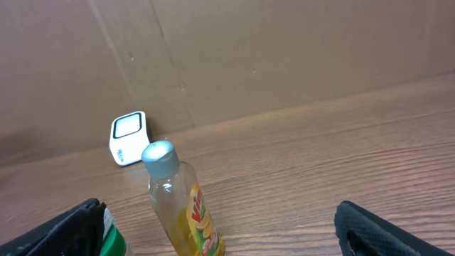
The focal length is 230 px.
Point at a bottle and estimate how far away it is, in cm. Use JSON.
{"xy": [179, 205], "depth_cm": 22.1}
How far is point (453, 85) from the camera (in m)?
0.498
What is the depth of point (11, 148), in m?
0.753
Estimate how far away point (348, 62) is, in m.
0.553
